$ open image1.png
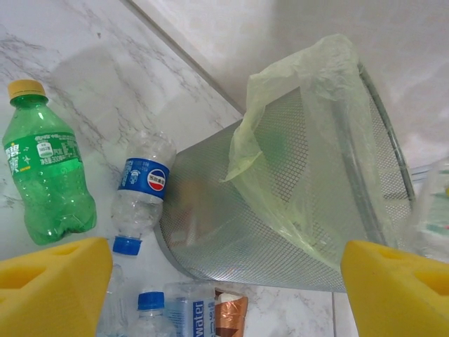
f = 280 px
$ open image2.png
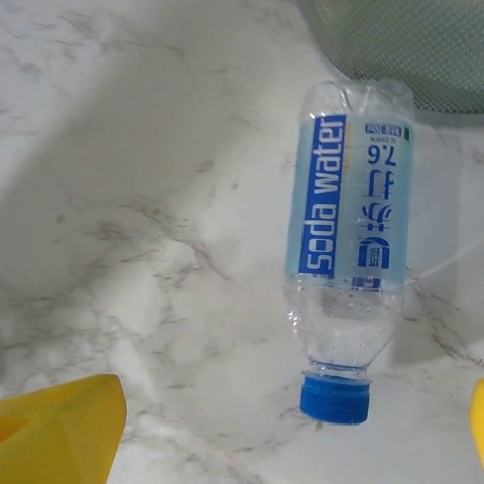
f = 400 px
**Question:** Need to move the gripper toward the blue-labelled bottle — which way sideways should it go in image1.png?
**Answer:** left

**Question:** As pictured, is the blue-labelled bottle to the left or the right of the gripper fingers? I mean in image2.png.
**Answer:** right

